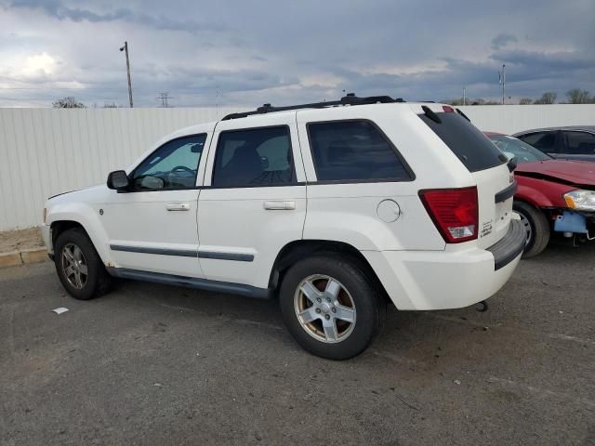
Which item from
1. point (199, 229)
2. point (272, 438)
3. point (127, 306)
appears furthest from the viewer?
point (127, 306)

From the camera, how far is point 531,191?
5.75 metres

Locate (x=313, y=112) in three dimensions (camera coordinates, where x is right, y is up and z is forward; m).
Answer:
(0.12, 0.81, 3.58)

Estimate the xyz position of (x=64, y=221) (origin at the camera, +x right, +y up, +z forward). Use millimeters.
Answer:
(-2528, 15, 5258)

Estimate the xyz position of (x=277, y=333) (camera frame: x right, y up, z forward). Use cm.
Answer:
(-17, -95, 418)

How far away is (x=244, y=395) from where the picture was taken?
319 cm

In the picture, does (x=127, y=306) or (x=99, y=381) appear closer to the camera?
(x=99, y=381)

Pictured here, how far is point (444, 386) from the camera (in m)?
3.20

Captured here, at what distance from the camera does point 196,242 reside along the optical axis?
4117 mm

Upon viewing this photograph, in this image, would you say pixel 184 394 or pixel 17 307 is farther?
pixel 17 307

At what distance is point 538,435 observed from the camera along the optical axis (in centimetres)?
265

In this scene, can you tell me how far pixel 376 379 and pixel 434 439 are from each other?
704 mm

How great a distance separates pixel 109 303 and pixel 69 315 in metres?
0.42

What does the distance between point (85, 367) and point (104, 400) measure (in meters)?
0.61

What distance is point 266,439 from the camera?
2.72 m

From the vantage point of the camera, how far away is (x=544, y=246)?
586 cm

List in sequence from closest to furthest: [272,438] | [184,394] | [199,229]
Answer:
[272,438] → [184,394] → [199,229]

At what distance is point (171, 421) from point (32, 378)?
52.6 inches

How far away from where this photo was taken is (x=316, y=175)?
11.4 ft

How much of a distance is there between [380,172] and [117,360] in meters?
2.48

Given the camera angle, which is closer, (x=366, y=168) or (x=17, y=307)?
(x=366, y=168)

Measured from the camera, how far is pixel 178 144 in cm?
437

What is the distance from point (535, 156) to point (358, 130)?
4.82 meters
